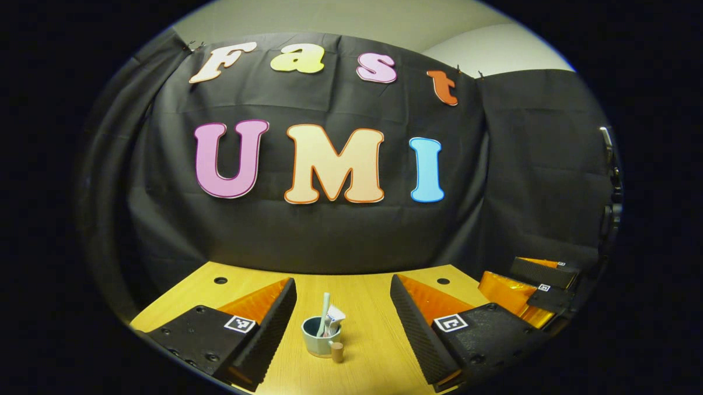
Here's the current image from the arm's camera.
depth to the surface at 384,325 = 36.4cm
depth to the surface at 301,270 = 63.3cm
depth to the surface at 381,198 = 66.1cm
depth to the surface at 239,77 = 48.5cm
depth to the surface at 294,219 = 59.8cm
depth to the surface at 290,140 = 56.4cm
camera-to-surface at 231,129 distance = 50.0cm
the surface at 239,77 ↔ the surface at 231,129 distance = 27.7cm
